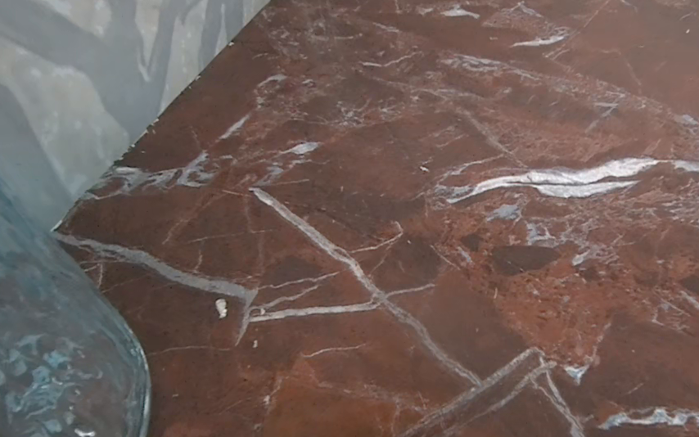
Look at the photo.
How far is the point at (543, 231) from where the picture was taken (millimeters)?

Looks like 222 millimeters.

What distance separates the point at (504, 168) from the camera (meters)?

It's 0.250 meters away.

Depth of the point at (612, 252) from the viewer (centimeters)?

20.8 centimeters or so.

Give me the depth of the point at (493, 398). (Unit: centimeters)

Around 18.0 centimeters.

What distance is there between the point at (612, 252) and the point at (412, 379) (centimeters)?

They're about 9.5 centimeters apart.

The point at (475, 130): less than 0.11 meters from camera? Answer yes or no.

No

